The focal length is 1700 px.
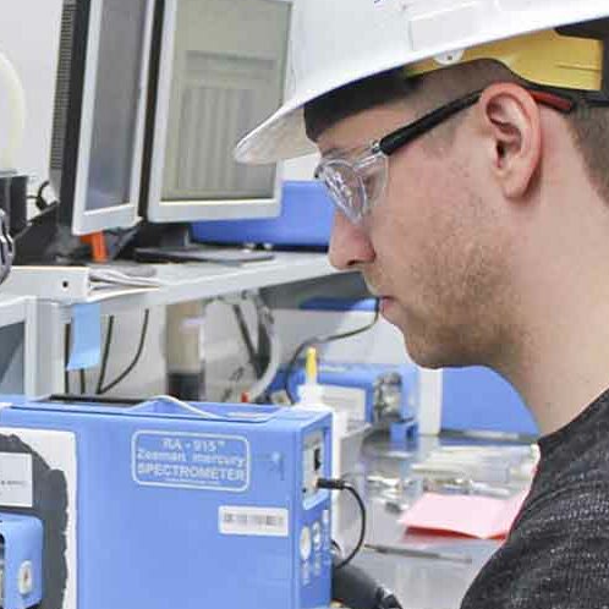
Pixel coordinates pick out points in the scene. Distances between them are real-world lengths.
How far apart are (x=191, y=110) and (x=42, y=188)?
35 centimetres

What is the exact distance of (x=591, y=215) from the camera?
3.68 ft

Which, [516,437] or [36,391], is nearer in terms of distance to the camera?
[36,391]

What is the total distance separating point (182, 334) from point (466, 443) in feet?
2.03

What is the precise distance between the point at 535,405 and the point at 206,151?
1.96 metres

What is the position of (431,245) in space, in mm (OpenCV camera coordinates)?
(85, -40, 1169)

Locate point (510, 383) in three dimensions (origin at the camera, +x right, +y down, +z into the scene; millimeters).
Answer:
(140, 54, 1179)

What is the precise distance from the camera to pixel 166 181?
2.95 m

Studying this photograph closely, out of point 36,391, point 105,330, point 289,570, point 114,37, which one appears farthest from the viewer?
point 105,330

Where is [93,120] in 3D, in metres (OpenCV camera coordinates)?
(-0.30, -0.27, 2.45)

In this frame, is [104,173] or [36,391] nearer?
[36,391]

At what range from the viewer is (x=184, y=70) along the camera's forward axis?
290cm

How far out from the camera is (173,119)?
115 inches

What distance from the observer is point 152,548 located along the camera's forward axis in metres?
1.79

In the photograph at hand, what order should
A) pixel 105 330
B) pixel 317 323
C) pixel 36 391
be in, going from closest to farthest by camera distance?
pixel 36 391
pixel 105 330
pixel 317 323

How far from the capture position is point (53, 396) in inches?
79.7

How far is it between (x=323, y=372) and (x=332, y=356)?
326 mm

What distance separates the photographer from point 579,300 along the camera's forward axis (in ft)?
3.68

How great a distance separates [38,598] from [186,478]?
213 mm

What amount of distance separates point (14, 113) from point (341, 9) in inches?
44.5

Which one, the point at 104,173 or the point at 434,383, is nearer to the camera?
the point at 104,173

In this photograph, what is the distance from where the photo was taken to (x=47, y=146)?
3.06m

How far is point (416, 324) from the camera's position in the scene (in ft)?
3.94
